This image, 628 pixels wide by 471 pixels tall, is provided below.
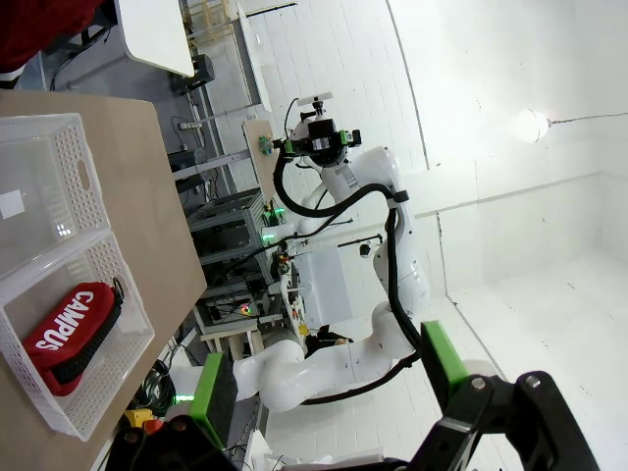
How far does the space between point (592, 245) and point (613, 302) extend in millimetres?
1569

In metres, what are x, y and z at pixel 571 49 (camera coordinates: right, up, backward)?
(3.684, 2.761, -3.622)

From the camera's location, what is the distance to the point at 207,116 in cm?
392.5

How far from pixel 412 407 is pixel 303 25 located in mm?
4454

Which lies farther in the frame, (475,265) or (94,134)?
(475,265)

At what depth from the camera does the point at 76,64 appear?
157.5cm

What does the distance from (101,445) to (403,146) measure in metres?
4.42

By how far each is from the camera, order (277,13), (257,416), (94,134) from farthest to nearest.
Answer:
(277,13)
(257,416)
(94,134)

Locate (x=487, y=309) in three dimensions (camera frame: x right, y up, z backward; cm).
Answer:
(233.6, -92.3, -441.4)

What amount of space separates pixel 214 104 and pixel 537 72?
4.34 m

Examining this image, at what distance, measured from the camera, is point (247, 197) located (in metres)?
2.89

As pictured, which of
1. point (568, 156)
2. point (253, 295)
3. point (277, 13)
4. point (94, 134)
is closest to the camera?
point (94, 134)

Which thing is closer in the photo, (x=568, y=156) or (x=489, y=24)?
(x=489, y=24)

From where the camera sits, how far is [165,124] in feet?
9.94

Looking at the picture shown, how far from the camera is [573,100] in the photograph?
3.91 metres

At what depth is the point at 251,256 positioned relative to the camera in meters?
2.57

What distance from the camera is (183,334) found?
2518 mm

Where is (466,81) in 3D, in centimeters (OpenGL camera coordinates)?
(194.9, 205.7, -400.0)

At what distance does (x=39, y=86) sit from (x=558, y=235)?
20.346ft

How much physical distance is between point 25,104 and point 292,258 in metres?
2.60

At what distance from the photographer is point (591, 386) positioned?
8.407ft

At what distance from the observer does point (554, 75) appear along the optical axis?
3816 millimetres

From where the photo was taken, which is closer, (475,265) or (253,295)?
(253,295)
